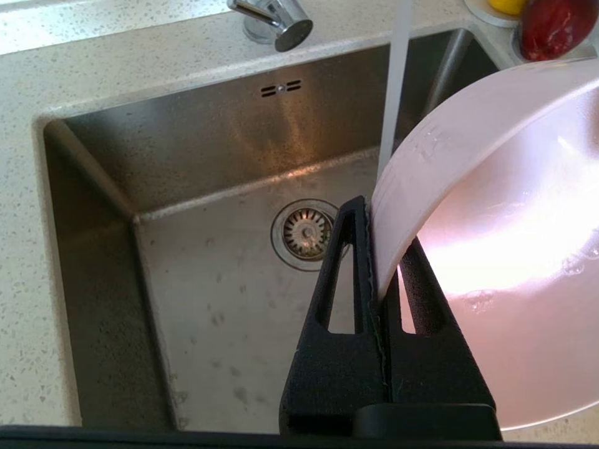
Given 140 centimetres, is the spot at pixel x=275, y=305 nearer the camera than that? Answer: Yep.
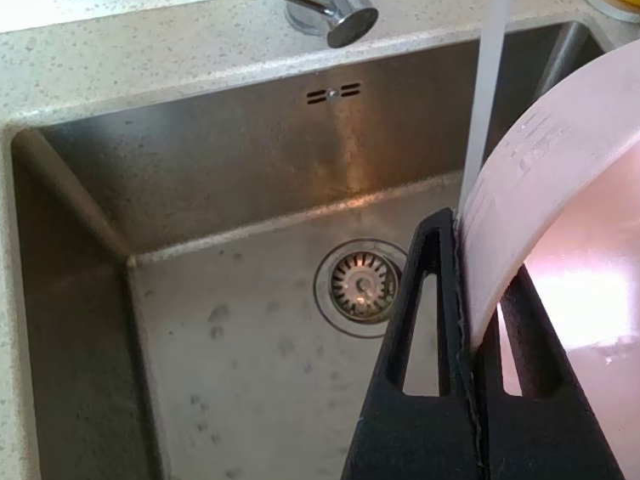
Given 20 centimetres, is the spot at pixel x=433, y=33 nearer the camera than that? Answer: Nope.
